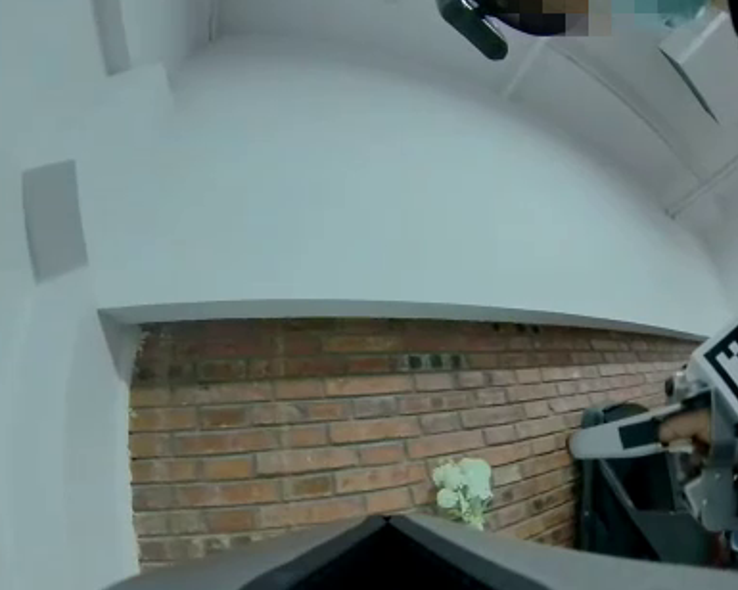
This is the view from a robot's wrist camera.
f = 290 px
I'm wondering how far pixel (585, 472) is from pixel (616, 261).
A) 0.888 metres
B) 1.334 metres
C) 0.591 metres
A
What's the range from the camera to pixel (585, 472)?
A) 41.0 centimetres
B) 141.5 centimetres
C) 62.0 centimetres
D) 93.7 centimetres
C
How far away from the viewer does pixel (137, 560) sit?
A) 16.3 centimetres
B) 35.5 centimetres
B
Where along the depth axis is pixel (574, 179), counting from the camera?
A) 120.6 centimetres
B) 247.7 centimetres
A
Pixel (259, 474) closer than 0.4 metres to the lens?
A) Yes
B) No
B
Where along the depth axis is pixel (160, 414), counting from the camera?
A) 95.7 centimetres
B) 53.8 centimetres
B
